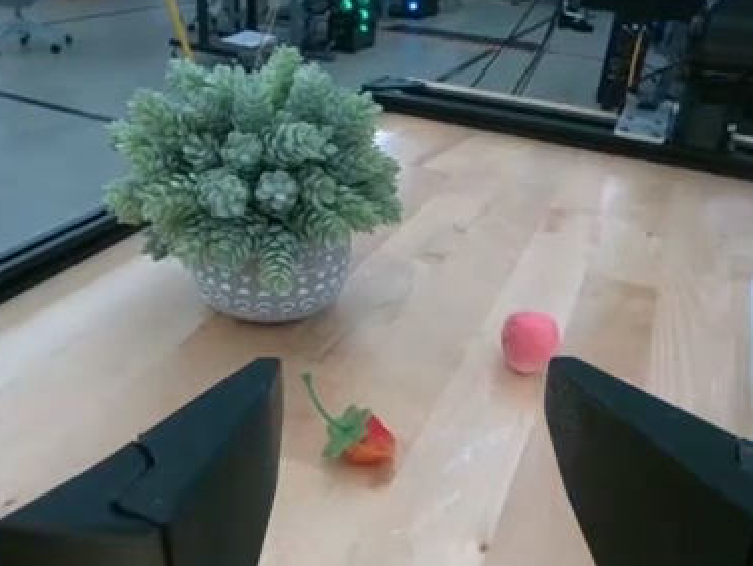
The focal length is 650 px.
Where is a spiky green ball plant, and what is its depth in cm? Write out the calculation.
Position in the image: (260, 178)
Edge pixels: (106, 191), (390, 159)
Apparent size = sqrt((390 - 106)^2 + (191 - 159)^2) = 286 px
Physical size: about 14.5 cm
Distance = focal length * physical size / apparent size = 650 * 14.5 / 286 = 33.0 cm
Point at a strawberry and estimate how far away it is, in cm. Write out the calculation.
Position in the image: (363, 444)
Edge pixels: (325, 454), (354, 406)
Apparent size = sqrt((354 - 325)^2 + (454 - 406)^2) = 56 px
Physical size: about 2.4 cm
Distance = focal length * physical size / apparent size = 650 * 2.4 / 56 = 27.9 cm
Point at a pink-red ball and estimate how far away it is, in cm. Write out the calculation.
Position in the image: (528, 339)
Edge pixels: (530, 313), (530, 371)
Apparent size = 371 - 313 = 58 px
Physical size: about 3.0 cm
Distance = focal length * physical size / apparent size = 650 * 3.0 / 58 = 33.6 cm
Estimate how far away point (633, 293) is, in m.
0.427
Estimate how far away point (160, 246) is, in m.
0.343
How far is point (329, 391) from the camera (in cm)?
32.7
